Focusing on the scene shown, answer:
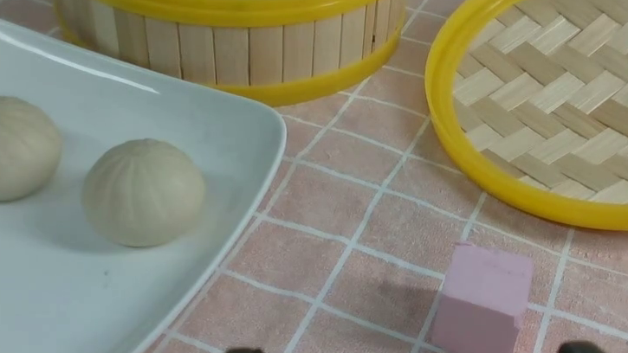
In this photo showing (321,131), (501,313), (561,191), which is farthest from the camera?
(321,131)

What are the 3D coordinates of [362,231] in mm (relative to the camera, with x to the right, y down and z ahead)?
(24, 27, 384)

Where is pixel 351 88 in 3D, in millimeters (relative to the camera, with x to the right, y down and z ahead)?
(23, -54, 484)

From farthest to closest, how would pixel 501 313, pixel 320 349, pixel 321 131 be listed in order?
pixel 321 131 → pixel 320 349 → pixel 501 313

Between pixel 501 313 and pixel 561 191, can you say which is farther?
pixel 561 191

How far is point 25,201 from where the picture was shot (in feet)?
1.265

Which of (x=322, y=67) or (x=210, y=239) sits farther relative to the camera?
(x=322, y=67)

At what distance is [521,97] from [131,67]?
0.224 m

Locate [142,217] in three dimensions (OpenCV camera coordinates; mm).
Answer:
(-73, 18, 345)

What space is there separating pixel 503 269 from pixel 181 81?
0.210 m

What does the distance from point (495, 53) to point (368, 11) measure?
0.086 metres

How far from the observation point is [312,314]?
0.343 m

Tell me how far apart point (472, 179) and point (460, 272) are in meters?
0.107

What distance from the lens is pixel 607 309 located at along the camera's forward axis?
349 mm

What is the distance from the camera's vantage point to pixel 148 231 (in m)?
0.349

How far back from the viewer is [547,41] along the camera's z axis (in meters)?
0.483

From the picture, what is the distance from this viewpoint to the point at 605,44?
47.3 cm

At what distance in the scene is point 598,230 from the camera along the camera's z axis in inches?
15.41

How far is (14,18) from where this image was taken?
1.732 ft

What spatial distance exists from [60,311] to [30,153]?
0.079 metres

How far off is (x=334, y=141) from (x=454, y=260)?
137 millimetres

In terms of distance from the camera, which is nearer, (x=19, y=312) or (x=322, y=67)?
(x=19, y=312)

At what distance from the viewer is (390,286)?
0.357m
